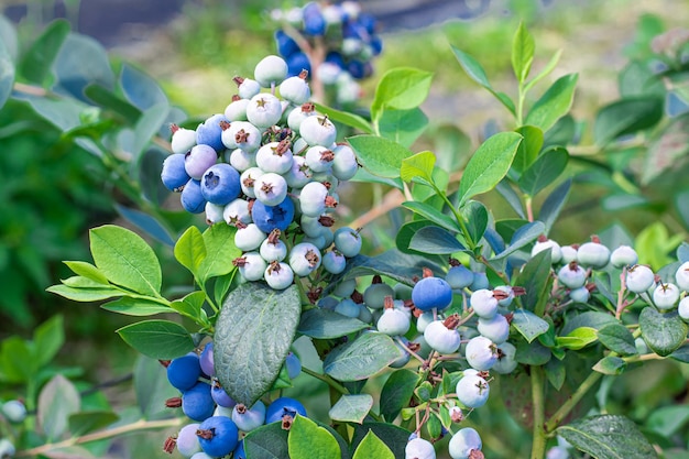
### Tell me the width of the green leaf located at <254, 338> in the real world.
1.1 inches

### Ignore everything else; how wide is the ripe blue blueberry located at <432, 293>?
0.6 inches

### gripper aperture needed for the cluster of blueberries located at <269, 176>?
2.4 inches

